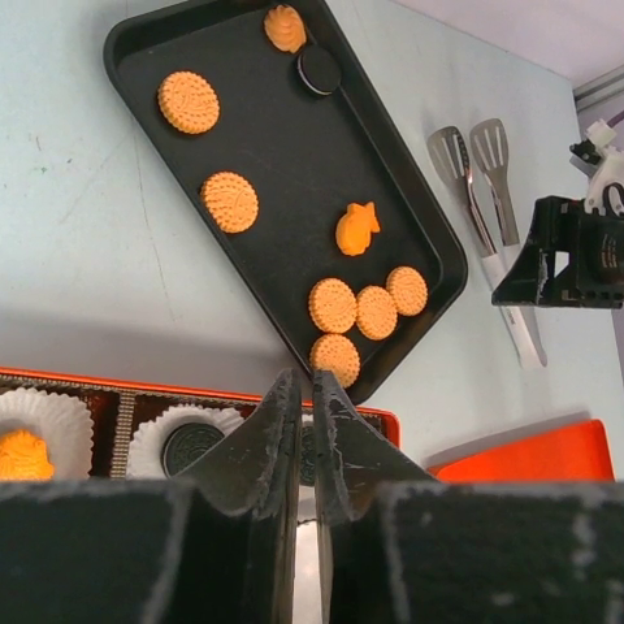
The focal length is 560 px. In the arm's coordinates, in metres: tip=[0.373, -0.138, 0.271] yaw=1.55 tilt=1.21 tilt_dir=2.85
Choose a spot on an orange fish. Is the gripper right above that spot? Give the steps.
Orange fish: pixel (356, 226)
Spot straight below the gripper: (88, 418)
Offset right in the picture ≈ 0.220 m
Offset up in the picture ≈ 0.177 m
Picture right, in the arm's axes = (cos(yaw), sin(yaw)) = (cos(1.55), sin(1.55)) = (0.021, 1.000)
Picture up, in the arm's axes = (-sin(yaw), cos(yaw)) = (-1.000, 0.021)
Move = offset right × picture right + offset up × picture up = 0.220 × (0.021, 1.000) + 0.177 × (-1.000, 0.021) = (-0.172, 0.224) m
New position = tip + move = (0.373, -0.138) + (-0.172, 0.224) = (0.201, 0.086) m
Length of the move = √((-0.172)² + 0.224²) = 0.282 m
Lined up (within 0.02 m)? 0.282 ≥ 0.02, so no
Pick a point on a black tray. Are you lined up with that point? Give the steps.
Black tray: pixel (315, 148)
Spot straight below the gripper: (88, 418)
Offset right in the picture ≈ 0.184 m
Offset up in the picture ≈ 0.248 m
Picture right, in the arm's axes = (cos(yaw), sin(yaw)) = (cos(1.55), sin(1.55)) = (0.021, 1.000)
Picture up, in the arm's axes = (-sin(yaw), cos(yaw)) = (-1.000, 0.021)
Move = offset right × picture right + offset up × picture up = 0.184 × (0.021, 1.000) + 0.248 × (-1.000, 0.021) = (-0.244, 0.189) m
New position = tip + move = (0.373, -0.138) + (-0.244, 0.189) = (0.129, 0.051) m
Length of the move = √((-0.244)² + 0.189²) = 0.309 m
Lined up (within 0.02 m)? 0.309 ≥ 0.02, so no
